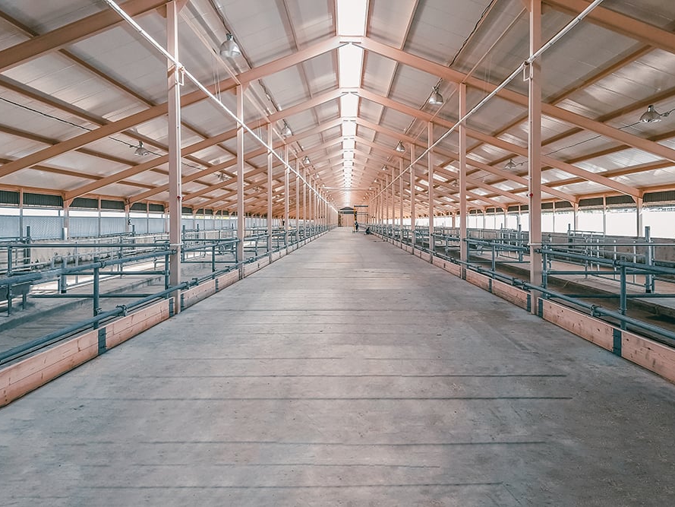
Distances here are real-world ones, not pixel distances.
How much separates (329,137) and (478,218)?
27.5 meters

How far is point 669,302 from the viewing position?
9.11 m

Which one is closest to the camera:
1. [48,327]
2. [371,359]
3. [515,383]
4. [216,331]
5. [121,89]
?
[515,383]

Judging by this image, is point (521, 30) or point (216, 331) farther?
point (521, 30)

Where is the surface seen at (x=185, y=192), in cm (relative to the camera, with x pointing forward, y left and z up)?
(3023, 1110, 444)

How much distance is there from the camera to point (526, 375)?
3974 millimetres

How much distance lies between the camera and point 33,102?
11.4 m

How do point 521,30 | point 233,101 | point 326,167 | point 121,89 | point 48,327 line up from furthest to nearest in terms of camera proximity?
1. point 326,167
2. point 233,101
3. point 121,89
4. point 521,30
5. point 48,327

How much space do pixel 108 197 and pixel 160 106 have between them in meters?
15.0

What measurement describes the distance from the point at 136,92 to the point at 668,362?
13411 mm

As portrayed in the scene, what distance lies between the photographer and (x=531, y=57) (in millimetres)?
6941

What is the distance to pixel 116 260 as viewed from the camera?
17.6 feet

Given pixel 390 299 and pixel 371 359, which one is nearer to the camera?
pixel 371 359

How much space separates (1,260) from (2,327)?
4.97 metres

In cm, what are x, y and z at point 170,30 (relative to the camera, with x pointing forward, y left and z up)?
(734, 296, 396)

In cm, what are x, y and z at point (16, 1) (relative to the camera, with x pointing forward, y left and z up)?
(702, 546, 428)

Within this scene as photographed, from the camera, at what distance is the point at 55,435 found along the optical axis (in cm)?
286

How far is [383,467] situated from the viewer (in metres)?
2.45

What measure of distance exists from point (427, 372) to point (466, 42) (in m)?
9.36

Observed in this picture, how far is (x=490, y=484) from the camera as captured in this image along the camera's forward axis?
2.30 metres

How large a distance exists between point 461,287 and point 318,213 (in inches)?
1241

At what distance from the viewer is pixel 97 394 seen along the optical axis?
357 cm

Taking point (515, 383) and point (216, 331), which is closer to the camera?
point (515, 383)
